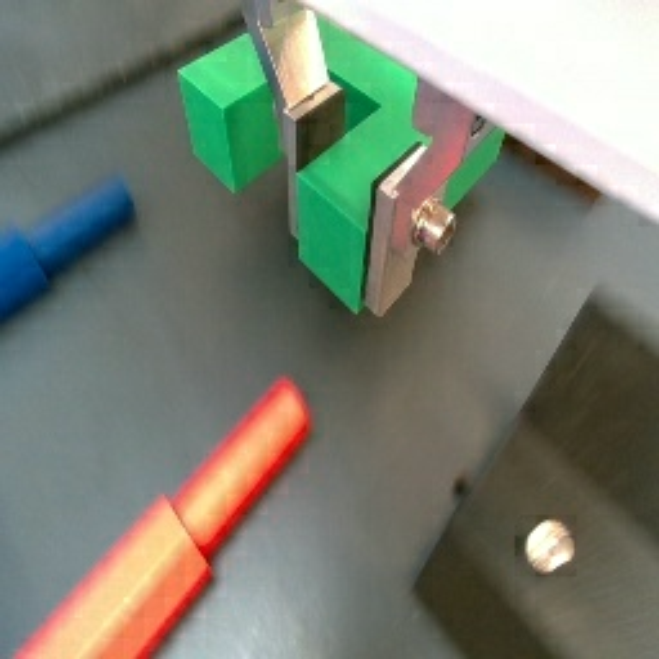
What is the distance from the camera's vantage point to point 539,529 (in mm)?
118

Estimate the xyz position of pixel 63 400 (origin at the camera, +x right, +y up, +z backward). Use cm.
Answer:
(-9.9, -2.0, -15.3)

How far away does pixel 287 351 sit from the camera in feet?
0.54

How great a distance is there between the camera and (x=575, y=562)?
0.12 meters

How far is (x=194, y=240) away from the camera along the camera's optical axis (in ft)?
0.63

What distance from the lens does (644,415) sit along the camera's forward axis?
0.12m

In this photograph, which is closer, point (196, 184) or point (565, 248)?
point (565, 248)

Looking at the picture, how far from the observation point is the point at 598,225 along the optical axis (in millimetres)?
197

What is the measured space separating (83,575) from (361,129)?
0.15 m

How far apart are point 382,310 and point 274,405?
4.6cm

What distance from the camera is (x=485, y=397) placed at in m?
0.15

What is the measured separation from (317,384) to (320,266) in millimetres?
34

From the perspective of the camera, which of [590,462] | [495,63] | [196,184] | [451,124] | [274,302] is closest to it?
[495,63]

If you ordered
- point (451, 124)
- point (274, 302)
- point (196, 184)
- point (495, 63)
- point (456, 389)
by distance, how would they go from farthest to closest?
point (196, 184)
point (274, 302)
point (456, 389)
point (451, 124)
point (495, 63)

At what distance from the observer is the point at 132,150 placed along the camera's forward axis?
22.9 centimetres

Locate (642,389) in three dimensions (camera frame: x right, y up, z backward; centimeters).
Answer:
(9.7, -1.3, -12.1)

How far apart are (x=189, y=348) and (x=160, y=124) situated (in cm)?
13.2

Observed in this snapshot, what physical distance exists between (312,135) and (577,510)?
0.421 feet

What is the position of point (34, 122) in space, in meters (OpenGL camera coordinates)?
(-0.171, 0.094, -0.238)

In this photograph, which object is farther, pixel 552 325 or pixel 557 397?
pixel 552 325

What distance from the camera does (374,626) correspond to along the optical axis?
0.12 meters

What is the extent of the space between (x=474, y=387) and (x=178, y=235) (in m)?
0.14
